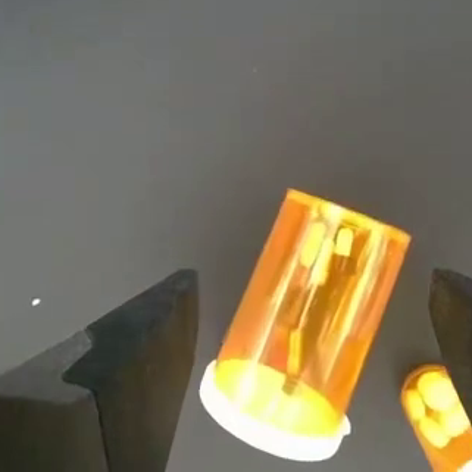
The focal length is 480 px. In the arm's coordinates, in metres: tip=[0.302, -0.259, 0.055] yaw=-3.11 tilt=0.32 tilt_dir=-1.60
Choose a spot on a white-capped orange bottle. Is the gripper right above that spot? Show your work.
White-capped orange bottle: pixel (313, 305)
Going straight down, the gripper lands at: (307, 288)
Error right in the image ≈ 0.002 m
Error up in the image ≈ -0.004 m
Image right, in the arm's axes = (cos(yaw), sin(yaw)) = (cos(-3.11), sin(-3.11)) = (-1.000, -0.032)
Image up, in the arm's axes = (-sin(yaw), cos(yaw)) = (0.032, -1.000)
Move = error right · image right + error up · image up = 0.002 · (-1.000, -0.032) + (-0.004) · (0.032, -1.000) = (-0.002, 0.004) m
Target = tip + move = (0.302, -0.259) + (-0.002, 0.004) = (0.300, -0.255) m
Length of the move = √((-0.002)² + 0.004²) = 0.004 m
Lined up (within 0.02 m)? 0.004 < 0.02, so yes
